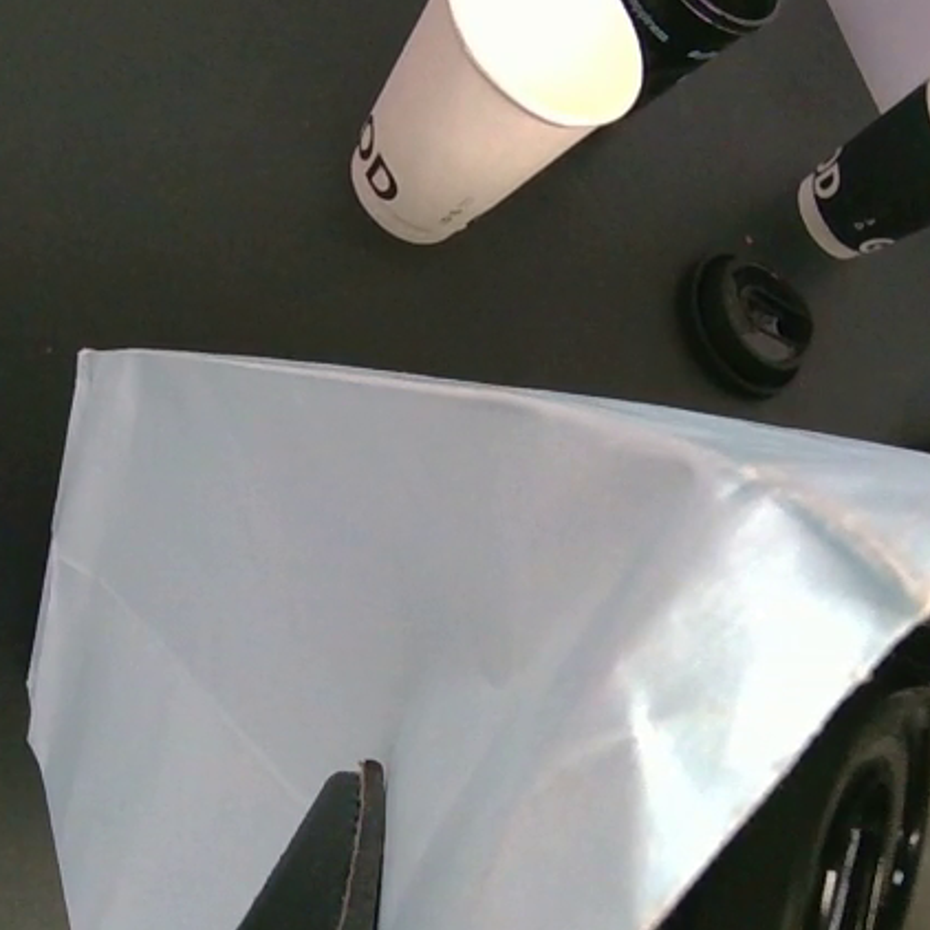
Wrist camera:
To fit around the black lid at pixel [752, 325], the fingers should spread 81 millimeters.
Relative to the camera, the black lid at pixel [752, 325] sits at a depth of 477 millimeters.
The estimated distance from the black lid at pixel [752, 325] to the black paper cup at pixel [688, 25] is 158 millimeters.
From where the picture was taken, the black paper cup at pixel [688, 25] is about 403 millimeters away.
